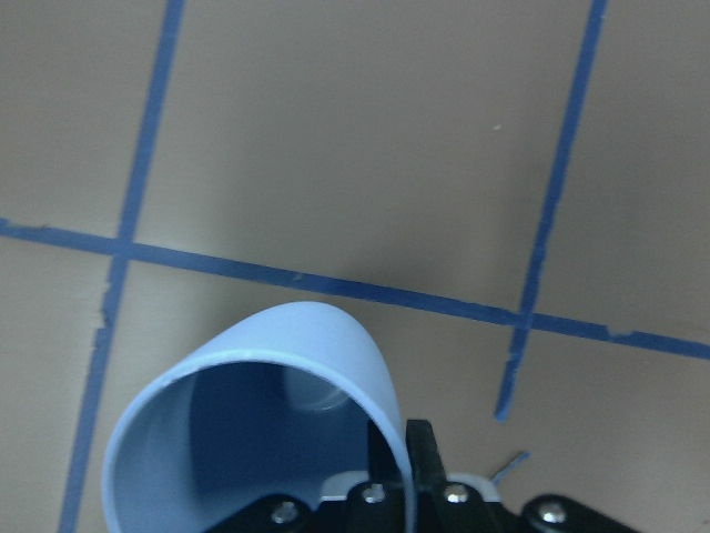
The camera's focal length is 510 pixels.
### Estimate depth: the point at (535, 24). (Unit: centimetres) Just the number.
29.0

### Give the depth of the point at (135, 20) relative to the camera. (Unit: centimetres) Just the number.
27.0

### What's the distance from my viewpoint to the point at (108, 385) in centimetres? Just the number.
28.0

